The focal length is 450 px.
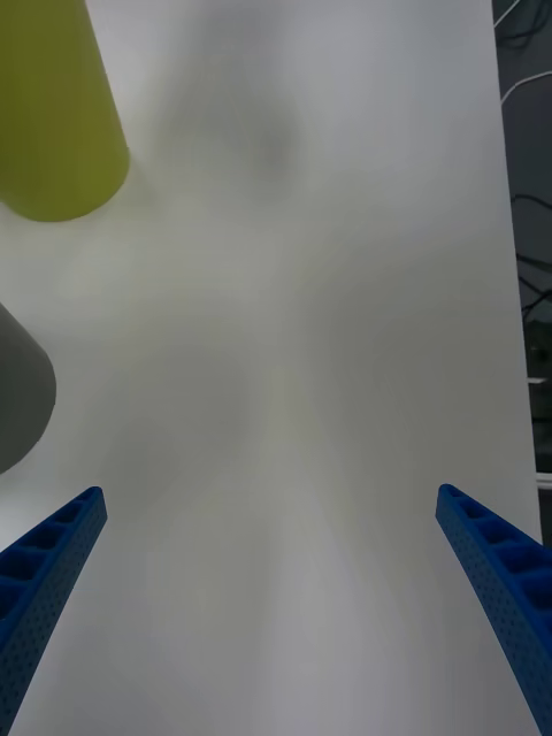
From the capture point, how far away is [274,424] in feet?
1.344

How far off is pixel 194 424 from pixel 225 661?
189mm

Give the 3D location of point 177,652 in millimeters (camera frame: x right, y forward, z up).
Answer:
(-74, 344, -217)

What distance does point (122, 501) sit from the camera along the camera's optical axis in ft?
1.275

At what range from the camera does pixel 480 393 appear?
16.38 inches

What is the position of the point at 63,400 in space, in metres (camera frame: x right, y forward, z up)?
(-0.199, 0.425, -0.029)

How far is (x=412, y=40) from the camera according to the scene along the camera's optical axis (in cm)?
60.6

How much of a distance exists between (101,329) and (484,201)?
1.429 ft

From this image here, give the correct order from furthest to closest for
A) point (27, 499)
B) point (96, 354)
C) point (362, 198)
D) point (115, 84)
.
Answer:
point (115, 84), point (362, 198), point (96, 354), point (27, 499)

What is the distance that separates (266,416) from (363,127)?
0.383 meters

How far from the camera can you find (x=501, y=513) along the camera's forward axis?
1.235 ft

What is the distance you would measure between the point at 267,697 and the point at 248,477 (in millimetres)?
162

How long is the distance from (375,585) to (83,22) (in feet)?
1.741

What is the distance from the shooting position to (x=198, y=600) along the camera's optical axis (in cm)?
35.7

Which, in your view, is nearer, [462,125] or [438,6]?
[462,125]

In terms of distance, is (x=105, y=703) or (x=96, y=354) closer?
(x=105, y=703)

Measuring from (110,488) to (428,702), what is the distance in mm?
299

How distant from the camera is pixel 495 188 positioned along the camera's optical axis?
0.507m

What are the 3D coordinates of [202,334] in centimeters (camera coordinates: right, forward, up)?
(-7.0, 44.7, 3.6)

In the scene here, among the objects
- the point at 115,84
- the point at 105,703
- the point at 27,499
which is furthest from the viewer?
the point at 115,84

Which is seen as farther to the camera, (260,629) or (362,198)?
(362,198)

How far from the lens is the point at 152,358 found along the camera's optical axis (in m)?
0.439

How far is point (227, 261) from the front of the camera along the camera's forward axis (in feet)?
1.568
